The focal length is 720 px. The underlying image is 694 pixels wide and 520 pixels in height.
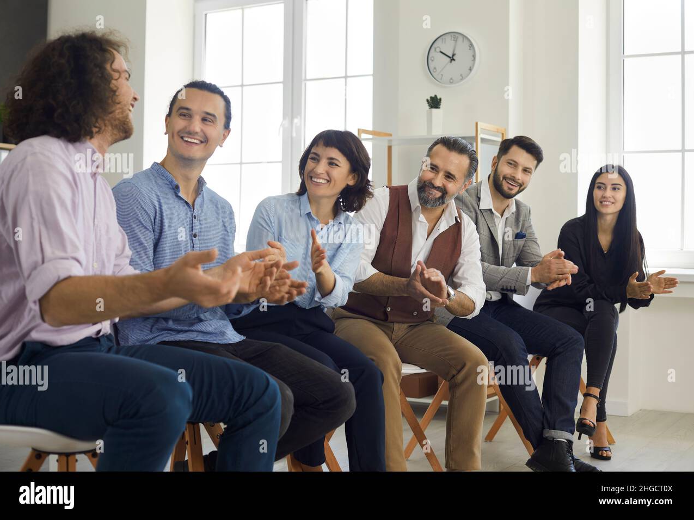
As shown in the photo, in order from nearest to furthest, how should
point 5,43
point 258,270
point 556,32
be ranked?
point 258,270 → point 556,32 → point 5,43

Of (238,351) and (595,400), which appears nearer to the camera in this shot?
(238,351)

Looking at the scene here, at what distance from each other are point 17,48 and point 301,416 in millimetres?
4502

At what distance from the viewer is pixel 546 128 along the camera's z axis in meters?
4.50

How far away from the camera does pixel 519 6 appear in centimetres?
450

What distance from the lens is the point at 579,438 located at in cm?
358

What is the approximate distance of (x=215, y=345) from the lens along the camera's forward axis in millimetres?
2103

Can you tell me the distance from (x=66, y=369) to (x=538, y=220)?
3549mm

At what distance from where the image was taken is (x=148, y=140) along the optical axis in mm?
5345

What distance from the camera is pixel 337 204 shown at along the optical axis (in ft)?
9.06

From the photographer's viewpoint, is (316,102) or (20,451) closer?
(20,451)

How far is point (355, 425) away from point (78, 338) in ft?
3.22

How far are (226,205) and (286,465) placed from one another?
4.07 ft

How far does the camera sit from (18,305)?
1.54 metres

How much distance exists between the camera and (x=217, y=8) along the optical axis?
19.1 feet

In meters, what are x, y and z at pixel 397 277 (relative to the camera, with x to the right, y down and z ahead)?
(0.20, 0.07, 2.81)

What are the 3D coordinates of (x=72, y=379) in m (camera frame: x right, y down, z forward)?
(-0.56, 0.24, 1.46)

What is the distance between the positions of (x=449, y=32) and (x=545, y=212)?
1276 millimetres

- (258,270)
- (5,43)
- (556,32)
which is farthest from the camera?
(5,43)

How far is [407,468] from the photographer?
3.03m

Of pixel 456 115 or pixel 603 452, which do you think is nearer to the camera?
pixel 603 452

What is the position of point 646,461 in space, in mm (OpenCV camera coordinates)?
(1331, 897, 3204)

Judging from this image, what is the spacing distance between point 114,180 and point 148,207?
148 inches
